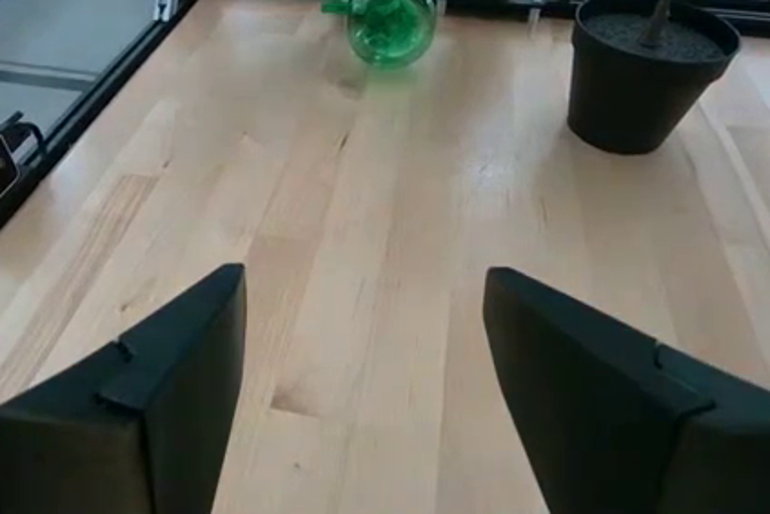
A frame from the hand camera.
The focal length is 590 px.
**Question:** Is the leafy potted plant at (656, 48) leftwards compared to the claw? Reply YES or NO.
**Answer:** NO

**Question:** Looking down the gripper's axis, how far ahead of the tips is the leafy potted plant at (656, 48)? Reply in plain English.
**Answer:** Looking down the gripper's axis, the fingertips are behind the leafy potted plant at (656, 48) by 36.6 cm.

